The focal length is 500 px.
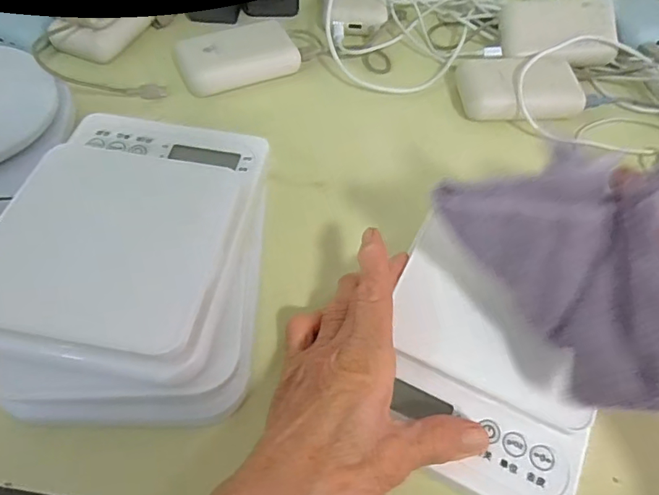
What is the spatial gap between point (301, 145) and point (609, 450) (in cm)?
30.0

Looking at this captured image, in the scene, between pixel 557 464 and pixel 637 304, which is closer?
pixel 637 304

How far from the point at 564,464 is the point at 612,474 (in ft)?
0.140

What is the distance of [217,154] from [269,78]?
0.152 m

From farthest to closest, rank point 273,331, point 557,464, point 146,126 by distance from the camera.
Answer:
point 146,126 → point 273,331 → point 557,464

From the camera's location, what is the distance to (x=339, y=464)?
0.225m

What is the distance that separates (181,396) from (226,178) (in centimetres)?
12.9

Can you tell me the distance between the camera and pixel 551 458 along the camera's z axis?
0.866 feet

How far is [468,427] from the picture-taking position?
260 mm

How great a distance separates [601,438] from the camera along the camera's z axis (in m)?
0.290

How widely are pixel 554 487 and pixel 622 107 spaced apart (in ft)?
1.163

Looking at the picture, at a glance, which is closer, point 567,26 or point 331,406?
point 331,406

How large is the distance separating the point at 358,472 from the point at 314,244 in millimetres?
170

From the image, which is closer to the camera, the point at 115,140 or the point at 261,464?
the point at 261,464

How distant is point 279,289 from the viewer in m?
0.338

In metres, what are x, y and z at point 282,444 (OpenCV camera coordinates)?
(-0.022, 0.093, 0.234)

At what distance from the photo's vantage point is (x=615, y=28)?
18.18 inches

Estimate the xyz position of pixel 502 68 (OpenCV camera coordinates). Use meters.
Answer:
(0.152, -0.156, 0.435)

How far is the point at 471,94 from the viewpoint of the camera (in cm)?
43.5

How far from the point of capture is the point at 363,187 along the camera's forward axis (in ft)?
1.291

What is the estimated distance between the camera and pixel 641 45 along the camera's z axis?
45.7cm

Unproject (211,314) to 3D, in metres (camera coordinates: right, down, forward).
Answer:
(-0.065, 0.036, 0.271)

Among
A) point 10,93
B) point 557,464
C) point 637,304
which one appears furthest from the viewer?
point 10,93
